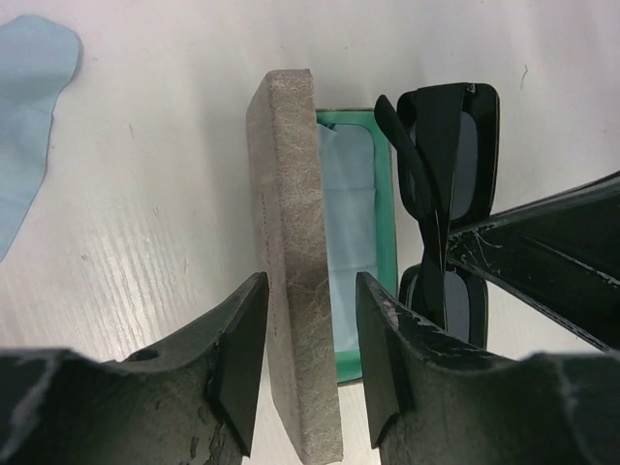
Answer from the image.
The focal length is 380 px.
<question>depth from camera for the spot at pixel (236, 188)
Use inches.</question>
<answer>Roughly 8.5 in from the viewpoint.</answer>
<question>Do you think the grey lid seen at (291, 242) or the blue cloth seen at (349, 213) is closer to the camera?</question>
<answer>The grey lid, by the look of it.</answer>
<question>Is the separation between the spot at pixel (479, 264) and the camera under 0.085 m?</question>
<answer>No</answer>
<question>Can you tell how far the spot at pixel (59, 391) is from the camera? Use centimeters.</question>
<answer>3.2 cm or so.</answer>
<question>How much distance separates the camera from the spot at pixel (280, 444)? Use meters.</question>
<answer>The camera is 0.230 m from the spot at pixel (280, 444).</answer>
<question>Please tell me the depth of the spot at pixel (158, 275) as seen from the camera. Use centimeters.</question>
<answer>About 20.7 cm from the camera.</answer>
